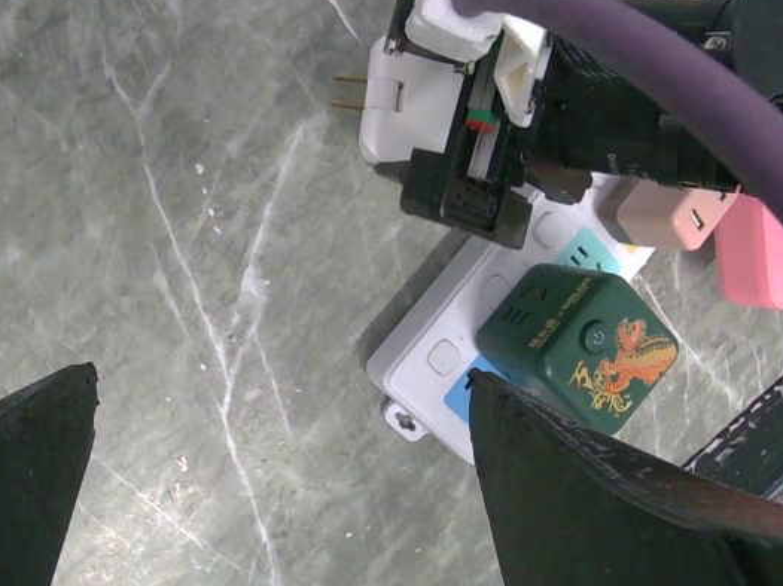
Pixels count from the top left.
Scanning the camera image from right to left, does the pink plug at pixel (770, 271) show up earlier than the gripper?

Yes.

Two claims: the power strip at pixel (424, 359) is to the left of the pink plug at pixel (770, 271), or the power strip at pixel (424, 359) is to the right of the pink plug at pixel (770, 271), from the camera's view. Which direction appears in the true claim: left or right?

Left.

